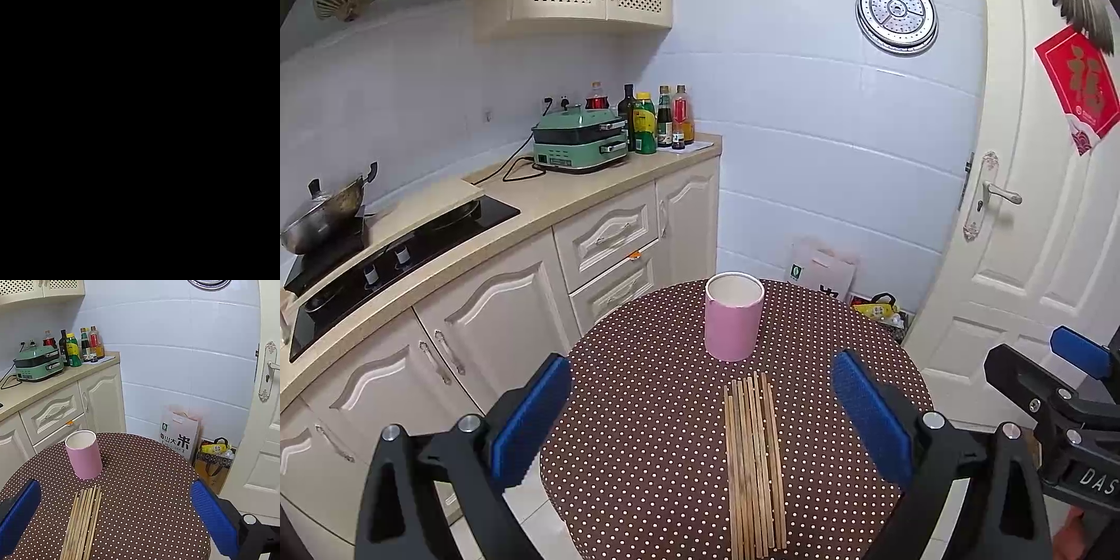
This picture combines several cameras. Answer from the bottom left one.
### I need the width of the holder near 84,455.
76 millimeters

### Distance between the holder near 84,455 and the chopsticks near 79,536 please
189 millimeters

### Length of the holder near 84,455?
131 millimeters

